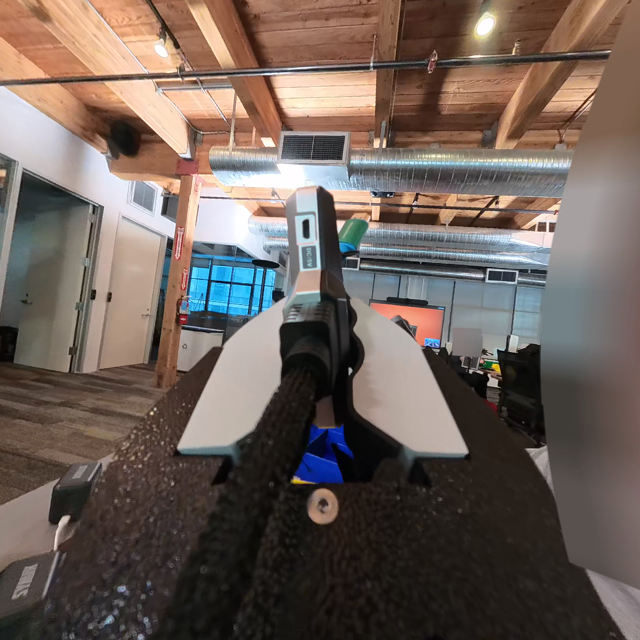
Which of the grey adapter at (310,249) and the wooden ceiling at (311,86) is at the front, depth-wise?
grey adapter
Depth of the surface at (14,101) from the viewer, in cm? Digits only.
280.2
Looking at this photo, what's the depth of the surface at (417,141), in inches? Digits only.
125.0
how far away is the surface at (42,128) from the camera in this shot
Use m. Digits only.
3.058
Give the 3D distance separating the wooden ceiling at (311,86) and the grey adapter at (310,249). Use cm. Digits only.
344.6
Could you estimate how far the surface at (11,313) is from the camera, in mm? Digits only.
3840
